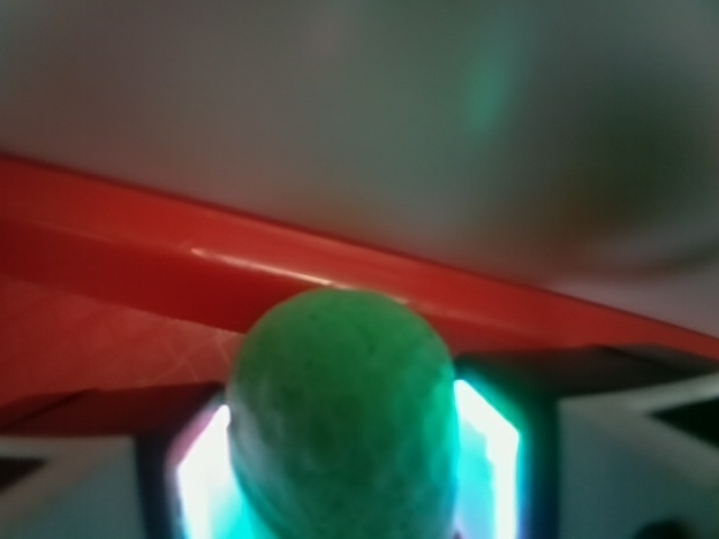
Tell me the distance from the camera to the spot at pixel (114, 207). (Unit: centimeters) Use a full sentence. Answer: From the viewpoint of this photo, the spot at pixel (114, 207) is 6.4 centimeters away.
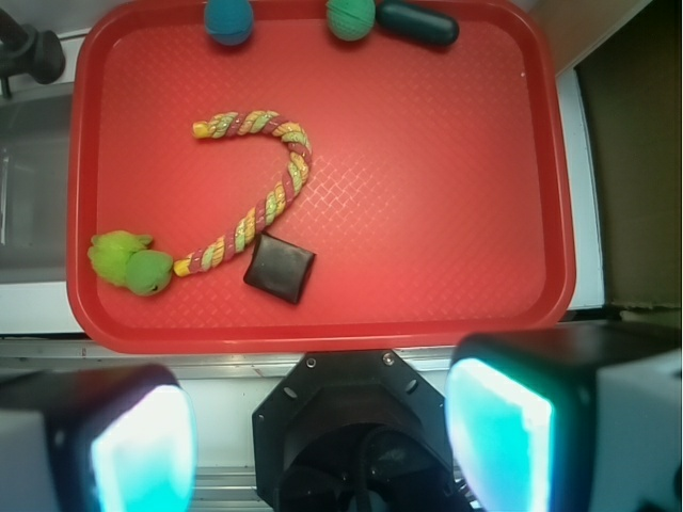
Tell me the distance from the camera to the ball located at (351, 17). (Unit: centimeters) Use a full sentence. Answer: From the viewpoint of this photo, the ball located at (351, 17) is 26.5 centimeters away.
